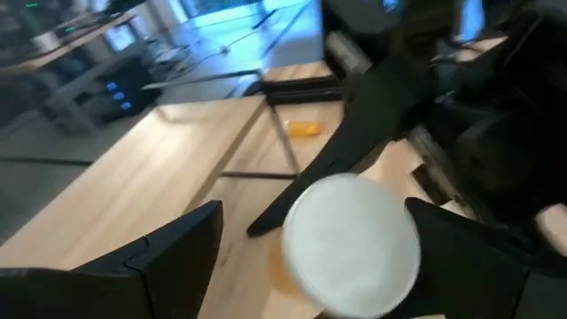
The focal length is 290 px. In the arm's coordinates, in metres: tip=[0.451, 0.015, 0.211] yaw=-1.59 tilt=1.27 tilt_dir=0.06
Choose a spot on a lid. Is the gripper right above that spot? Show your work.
Lid: at (353, 244)
Spot straight below the gripper: (341, 299)
Gap right in the image ≈ 0.012 m
Gap up in the image ≈ -0.020 m (as if seen from straight overhead; perspective puts the point's pixel above the landing spot)
Image right, in the arm's axes = (cos(yaw), sin(yaw)) = (cos(-1.59), sin(-1.59)) = (-0.019, -1.000)
Image up, in the arm's axes = (-sin(yaw), cos(yaw)) = (1.000, -0.019)
Move = gap right · image right + gap up · image up = 0.012 · (-0.019, -1.000) + (-0.020) · (1.000, -0.019) = (-0.020, -0.012) m
Target = tip + move = (0.451, 0.015) + (-0.020, -0.012) = (0.431, 0.003) m
Distance to move = √((-0.020)² + (-0.012)²) = 0.023 m
Lined up (within 0.02 m)? 0.023 ≥ 0.02, so no
